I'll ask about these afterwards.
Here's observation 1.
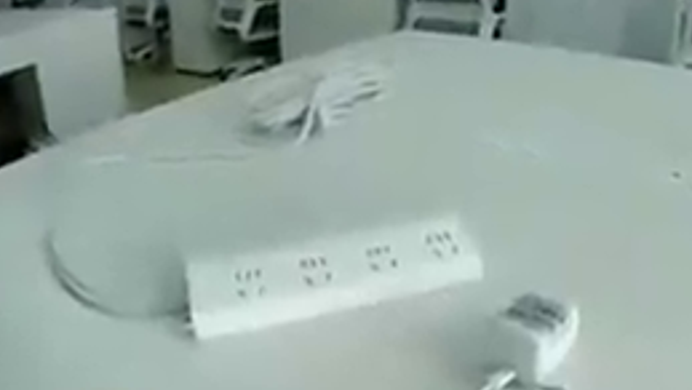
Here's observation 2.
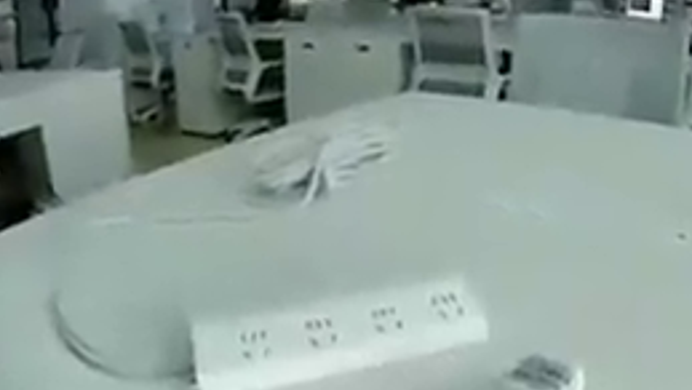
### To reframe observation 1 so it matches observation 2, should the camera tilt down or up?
Up.

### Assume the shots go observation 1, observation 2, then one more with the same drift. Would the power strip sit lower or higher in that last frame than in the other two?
Lower.

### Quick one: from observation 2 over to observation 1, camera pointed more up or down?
Down.

